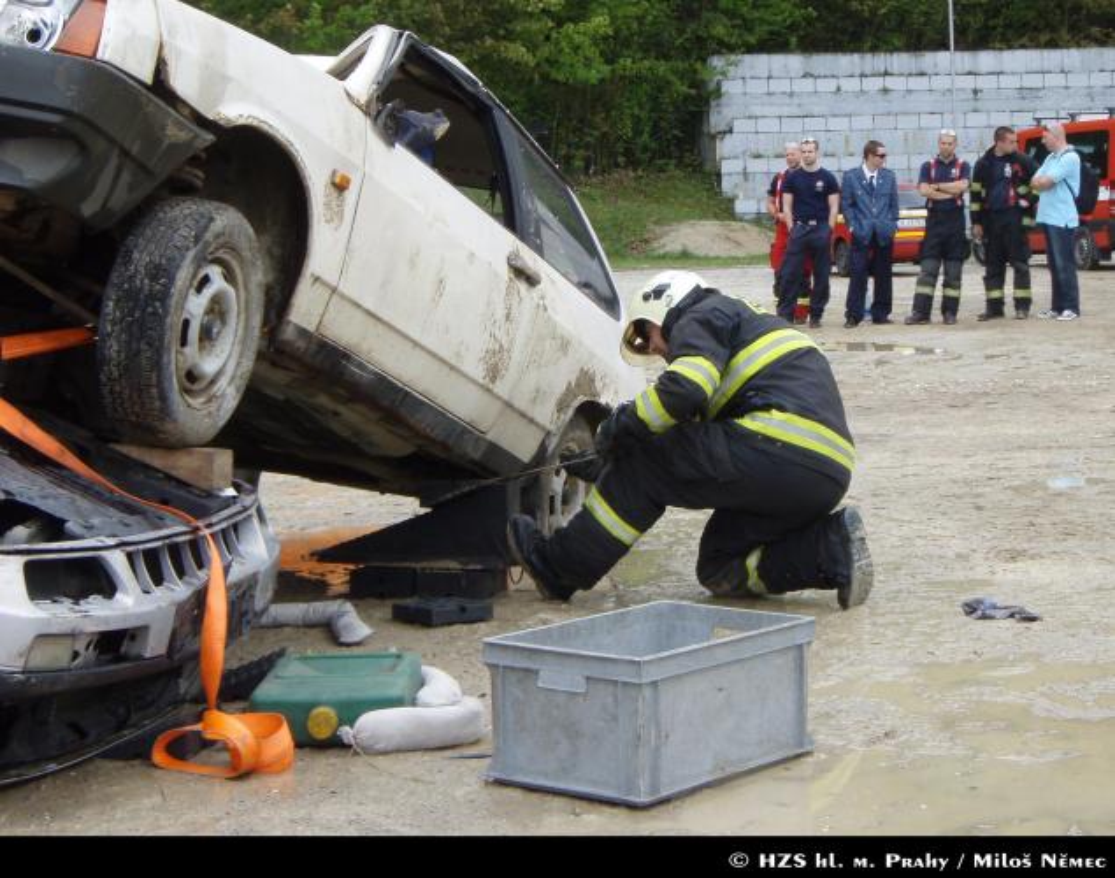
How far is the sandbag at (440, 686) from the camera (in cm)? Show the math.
Opposite edges: (415, 694), (464, 694)
Actual size ~ 13.0 cm
Size in the image = 464 - 415 = 49 px
Focal length ~ 2880 px
Depth = focal length * actual size / size in the image = 2880 * 13.0 / 49 = 764.1 cm
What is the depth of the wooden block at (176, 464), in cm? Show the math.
Opposite edges: (114, 448), (232, 452)
Actual size ~ 32.2 cm
Size in the image = sqrt((232 - 114)**2 + (452 - 448)**2) = 118 px
Depth = focal length * actual size / size in the image = 2880 * 32.2 / 118 = 785.9 cm
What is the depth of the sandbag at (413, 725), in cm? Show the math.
Opposite edges: (341, 739), (487, 715)
Actual size ~ 37.5 cm
Size in the image = sqrt((487 - 341)**2 + (739 - 715)**2) = 148 px
Depth = focal length * actual size / size in the image = 2880 * 37.5 / 148 = 729.7 cm
